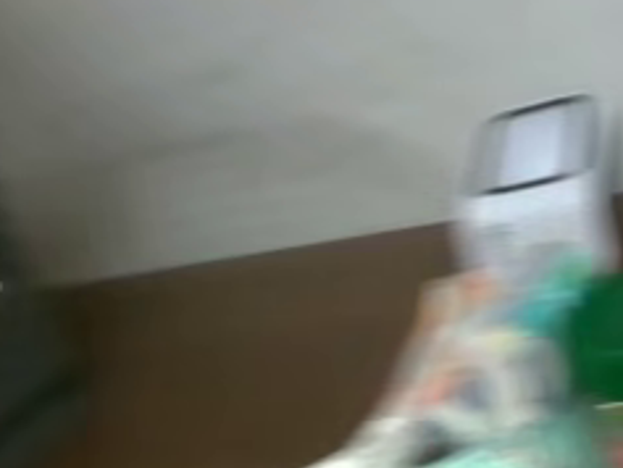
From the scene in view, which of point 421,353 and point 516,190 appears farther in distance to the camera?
point 516,190

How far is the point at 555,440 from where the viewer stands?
33.4cm

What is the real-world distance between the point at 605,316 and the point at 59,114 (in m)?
0.708

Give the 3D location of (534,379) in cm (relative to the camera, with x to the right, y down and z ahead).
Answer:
(8.9, 5.8, 32.6)

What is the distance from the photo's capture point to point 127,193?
0.913 metres

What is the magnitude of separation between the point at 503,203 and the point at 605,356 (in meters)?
0.249

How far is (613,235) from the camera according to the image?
56.9 centimetres

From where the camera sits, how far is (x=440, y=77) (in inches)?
26.19

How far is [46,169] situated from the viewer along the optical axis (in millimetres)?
959

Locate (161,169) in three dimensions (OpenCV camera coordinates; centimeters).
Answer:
(-14.3, -6.1, 87.1)

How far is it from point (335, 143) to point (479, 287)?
0.386 m

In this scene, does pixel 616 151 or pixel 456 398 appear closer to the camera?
pixel 456 398

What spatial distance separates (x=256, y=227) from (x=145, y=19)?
0.691ft

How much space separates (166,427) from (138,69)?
0.370 meters

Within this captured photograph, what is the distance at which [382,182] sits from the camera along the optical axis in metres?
0.743

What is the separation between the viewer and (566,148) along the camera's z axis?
0.543 m

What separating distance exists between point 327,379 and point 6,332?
0.242m

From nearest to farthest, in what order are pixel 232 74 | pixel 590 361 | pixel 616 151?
pixel 590 361
pixel 616 151
pixel 232 74

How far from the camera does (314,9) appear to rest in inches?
27.39

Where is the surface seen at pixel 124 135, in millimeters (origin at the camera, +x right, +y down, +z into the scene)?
(-178, -94, 873)

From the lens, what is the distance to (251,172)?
81.2cm

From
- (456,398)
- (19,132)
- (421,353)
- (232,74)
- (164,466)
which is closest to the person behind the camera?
(456,398)
